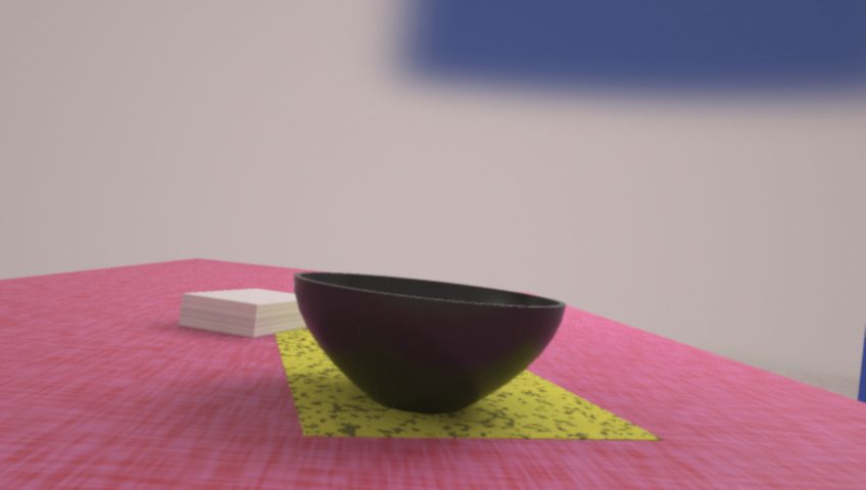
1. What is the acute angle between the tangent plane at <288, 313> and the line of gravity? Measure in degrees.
0
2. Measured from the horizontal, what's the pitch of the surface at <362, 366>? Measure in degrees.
46
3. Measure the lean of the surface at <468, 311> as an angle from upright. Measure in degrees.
8
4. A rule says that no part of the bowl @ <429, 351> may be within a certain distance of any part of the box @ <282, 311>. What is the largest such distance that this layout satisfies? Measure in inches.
5.7
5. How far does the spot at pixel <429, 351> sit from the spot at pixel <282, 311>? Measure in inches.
13.0
